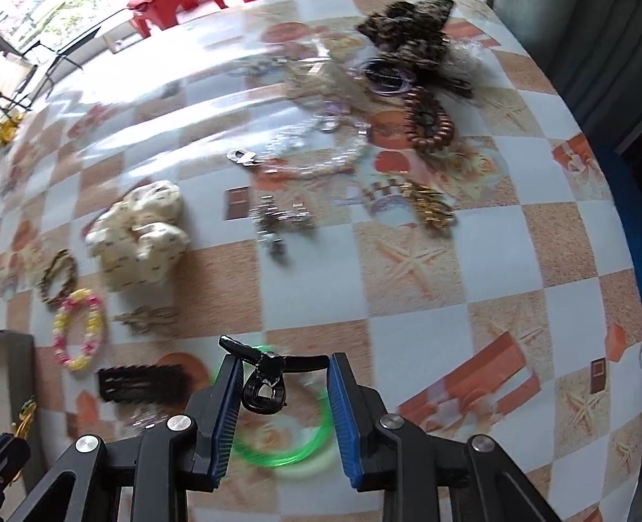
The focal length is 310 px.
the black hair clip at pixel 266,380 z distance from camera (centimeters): 11.1
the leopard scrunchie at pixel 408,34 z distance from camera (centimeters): 21.7
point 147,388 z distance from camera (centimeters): 18.5
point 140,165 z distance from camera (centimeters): 25.1
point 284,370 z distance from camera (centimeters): 11.3
